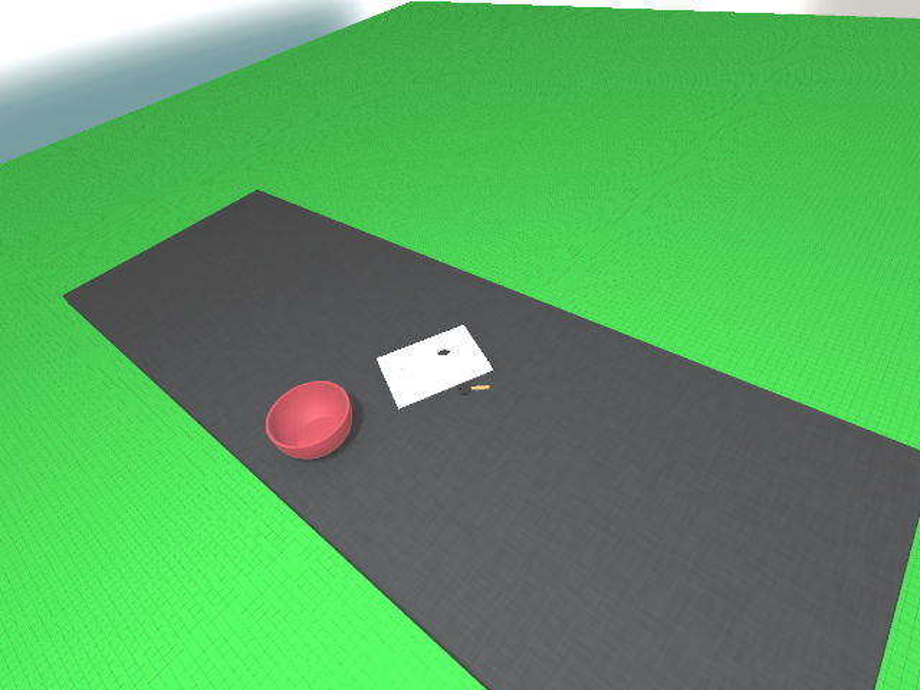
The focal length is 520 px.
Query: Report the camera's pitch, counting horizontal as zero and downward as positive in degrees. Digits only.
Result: 44
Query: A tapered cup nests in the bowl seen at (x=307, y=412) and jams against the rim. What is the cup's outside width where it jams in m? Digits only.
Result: 0.115
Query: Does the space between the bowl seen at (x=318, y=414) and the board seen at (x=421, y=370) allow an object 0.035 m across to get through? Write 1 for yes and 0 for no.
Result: 1
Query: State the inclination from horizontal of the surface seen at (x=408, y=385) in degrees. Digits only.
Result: 0
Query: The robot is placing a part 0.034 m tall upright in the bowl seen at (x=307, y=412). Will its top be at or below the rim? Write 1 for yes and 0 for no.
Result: 1
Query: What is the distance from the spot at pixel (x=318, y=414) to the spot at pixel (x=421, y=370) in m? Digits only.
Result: 0.179
